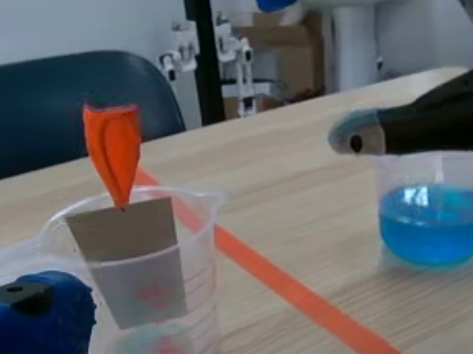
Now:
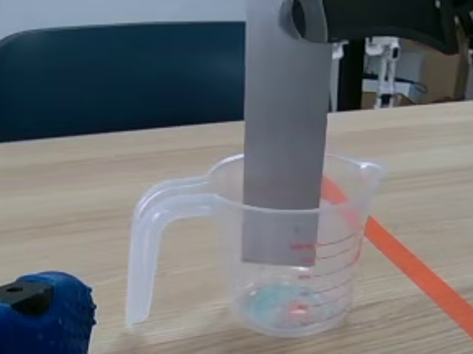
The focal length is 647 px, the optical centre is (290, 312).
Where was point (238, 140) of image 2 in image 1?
[87, 178]
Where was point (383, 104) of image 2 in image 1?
[247, 107]
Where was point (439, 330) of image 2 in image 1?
[312, 342]
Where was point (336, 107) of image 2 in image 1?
[196, 121]
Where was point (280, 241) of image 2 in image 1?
[129, 291]
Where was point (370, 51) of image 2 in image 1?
[223, 58]
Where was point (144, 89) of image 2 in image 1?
out of view
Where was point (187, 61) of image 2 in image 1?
[25, 103]
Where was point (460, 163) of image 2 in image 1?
[315, 164]
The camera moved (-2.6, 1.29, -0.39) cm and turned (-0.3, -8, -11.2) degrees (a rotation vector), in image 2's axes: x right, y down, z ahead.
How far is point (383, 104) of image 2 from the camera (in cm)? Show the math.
In image 1: (247, 107)
Lens distortion: small
Corrected for the turn = (247, 107) rotated by (0.3, 8, 11.2) degrees = (378, 107)
Parallax in x = 378 − 383 = -5 px, too small to triangulate
Depth ≈ 220.5 cm
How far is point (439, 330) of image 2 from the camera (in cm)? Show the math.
In image 1: (312, 342)
Lens distortion: small
Corrected for the turn = (312, 342) rotated by (0.3, 8, 11.2) degrees = (397, 352)
Parallax in x = 397 − 439 = -42 px
Pixels from centre = 397 − 290 = 107 px
Depth = (focal length × move right − pixels from centre × move ahead) ÷ parallax = (647 × (-2.6) − 107 × (-0.39)) ÷ (-42) = (-1682.2 − (-41.73)) ÷ (-42) = -1640.47 ÷ (-42) = 39.1 cm
